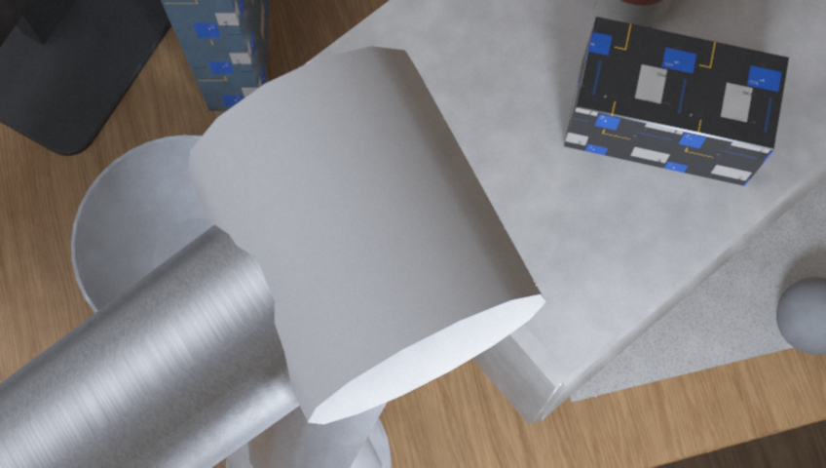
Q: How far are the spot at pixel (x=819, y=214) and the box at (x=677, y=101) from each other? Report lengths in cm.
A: Approximately 35 centimetres.
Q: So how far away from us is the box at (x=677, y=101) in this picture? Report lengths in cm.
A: It's about 84 centimetres away.
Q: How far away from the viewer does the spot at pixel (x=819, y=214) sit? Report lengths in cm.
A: Depth: 112 centimetres.
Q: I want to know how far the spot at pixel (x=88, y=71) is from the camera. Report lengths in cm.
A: Estimated at 115 centimetres.
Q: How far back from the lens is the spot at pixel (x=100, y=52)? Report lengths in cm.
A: I'd estimate 116 centimetres.
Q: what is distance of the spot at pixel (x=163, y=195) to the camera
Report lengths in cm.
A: Roughly 112 centimetres.
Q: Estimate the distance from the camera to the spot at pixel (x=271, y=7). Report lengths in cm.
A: 118 centimetres, roughly.
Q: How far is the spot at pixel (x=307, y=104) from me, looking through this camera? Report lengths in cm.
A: 46 centimetres from the camera.
